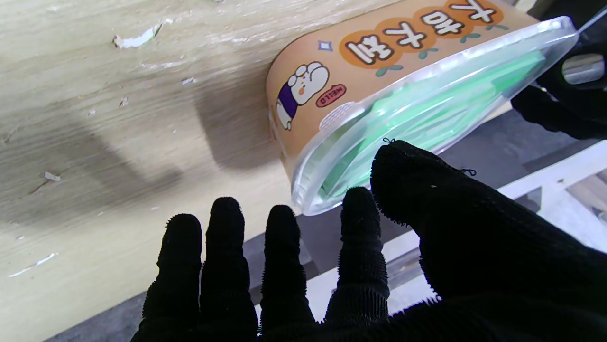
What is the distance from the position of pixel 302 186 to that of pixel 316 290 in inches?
11.59

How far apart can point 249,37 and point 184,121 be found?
0.183 feet

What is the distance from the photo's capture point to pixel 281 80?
5.09 inches

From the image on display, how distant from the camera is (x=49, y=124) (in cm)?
10.4

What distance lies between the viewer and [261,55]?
0.414 ft

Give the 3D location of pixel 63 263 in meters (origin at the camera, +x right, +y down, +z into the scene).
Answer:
(-0.182, 0.072, 0.202)

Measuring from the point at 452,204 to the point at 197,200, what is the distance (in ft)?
0.652

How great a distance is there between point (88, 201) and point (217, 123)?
9.2 cm

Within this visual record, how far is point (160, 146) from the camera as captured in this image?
14.6 cm

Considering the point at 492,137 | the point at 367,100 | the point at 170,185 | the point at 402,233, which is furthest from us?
the point at 492,137

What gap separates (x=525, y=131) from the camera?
0.546 m

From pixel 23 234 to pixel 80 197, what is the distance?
0.044 metres

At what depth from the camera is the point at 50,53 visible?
84mm

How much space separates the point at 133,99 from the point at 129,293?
1.146ft

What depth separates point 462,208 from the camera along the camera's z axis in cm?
6.1

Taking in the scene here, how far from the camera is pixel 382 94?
4.20 inches

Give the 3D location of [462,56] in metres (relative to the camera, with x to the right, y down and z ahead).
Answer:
(0.073, -0.051, 0.112)

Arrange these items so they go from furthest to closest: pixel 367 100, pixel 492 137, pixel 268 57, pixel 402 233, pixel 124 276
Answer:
pixel 492 137, pixel 402 233, pixel 124 276, pixel 268 57, pixel 367 100

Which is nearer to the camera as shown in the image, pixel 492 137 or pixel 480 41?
pixel 480 41

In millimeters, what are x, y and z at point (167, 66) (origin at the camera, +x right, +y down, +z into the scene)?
(-53, -44, 108)

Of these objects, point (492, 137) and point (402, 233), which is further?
point (492, 137)

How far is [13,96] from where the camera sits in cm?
8.9

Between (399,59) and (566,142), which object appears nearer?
(399,59)
